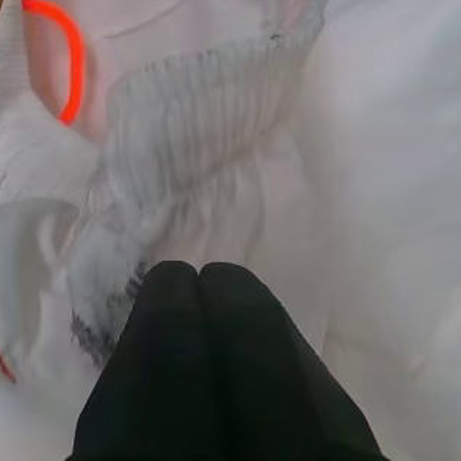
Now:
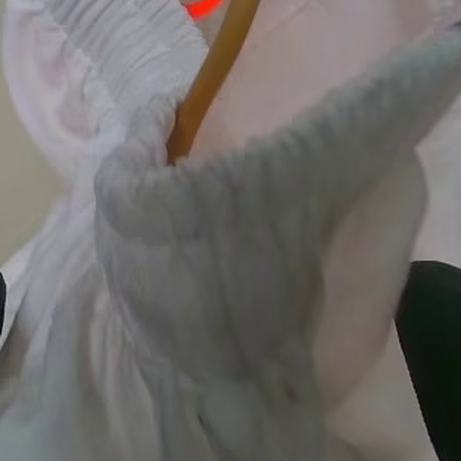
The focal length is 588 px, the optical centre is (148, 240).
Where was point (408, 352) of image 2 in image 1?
on the gripper
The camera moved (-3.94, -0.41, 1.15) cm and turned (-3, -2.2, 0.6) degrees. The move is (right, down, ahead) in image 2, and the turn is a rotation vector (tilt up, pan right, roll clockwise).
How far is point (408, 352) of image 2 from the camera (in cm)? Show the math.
Match in image 1: it moves with the camera, so can't triangulate
Depth by eye ≈ 8.9 cm
